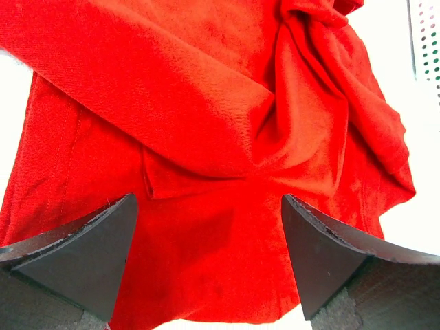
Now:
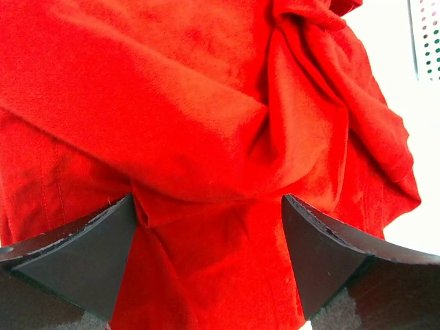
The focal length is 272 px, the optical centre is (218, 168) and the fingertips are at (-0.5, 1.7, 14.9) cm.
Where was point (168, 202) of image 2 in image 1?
[177, 175]
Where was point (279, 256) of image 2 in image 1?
[280, 235]
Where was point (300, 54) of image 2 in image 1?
[305, 49]
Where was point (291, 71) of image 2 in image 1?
[296, 63]
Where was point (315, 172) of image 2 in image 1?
[316, 159]
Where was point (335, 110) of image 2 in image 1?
[336, 102]
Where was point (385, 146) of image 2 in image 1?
[382, 139]
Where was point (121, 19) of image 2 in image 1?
[147, 9]
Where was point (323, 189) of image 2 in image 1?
[323, 175]
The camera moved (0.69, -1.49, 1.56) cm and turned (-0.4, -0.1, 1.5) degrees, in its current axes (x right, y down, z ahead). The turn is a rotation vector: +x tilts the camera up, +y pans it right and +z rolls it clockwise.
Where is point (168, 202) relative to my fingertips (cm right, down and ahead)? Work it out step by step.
Match in image 1: (177, 175)
Lens distortion: small
Corrected for the turn = (177, 175) rotated by (0.4, 0.1, -1.5) degrees = (178, 174)
Parallax in y = 174 - 202 = -28 px
Pixels from centre = 174 - 168 = 6 px
Depth = (focal length * move down - pixels from centre * move ahead) / parallax = (272 * (-1.49) - 6 * 1.56) / (-28) = (-405.28 - 9.36) / (-28) = -414.64 / (-28) = 14.8 cm
Right of the camera = (x - centre x) * depth / focal length = (168 - 218) * 14.8 / 272 = -2.7 cm
Down from the camera = (y - centre y) * depth / focal length = (202 - 168) * 14.8 / 272 = 1.9 cm
From the fingertips = (right, down, depth) - fingertips = (-2.7, 1.9, 14.8) - (-0.5, 1.7, 14.9) = (-2.2, 0.2, -0.1) cm
Between the fingers? maybe
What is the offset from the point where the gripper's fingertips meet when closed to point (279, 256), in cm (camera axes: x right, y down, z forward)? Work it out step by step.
Match in image 1: (280, 235)
Lens distortion: small
Corrected for the turn = (280, 235) rotated by (0.4, 0.1, -1.5) degrees = (282, 231)
Parallax in y = 231 - 256 = -25 px
Pixels from centre = 231 - 168 = 63 px
Depth = (focal length * move down - pixels from centre * move ahead) / parallax = (272 * (-1.49) - 63 * 1.56) / (-25) = (-405.28 - 98.28) / (-25) = -503.56 / (-25) = 20.1 cm
Right of the camera = (x - centre x) * depth / focal length = (279 - 218) * 20.1 / 272 = 4.5 cm
Down from the camera = (y - centre y) * depth / focal length = (256 - 168) * 20.1 / 272 = 6.5 cm
From the fingertips = (right, down, depth) - fingertips = (4.5, 6.5, 20.1) - (-0.5, 1.7, 14.9) = (5.0, 4.8, 5.2) cm
Between the fingers? no
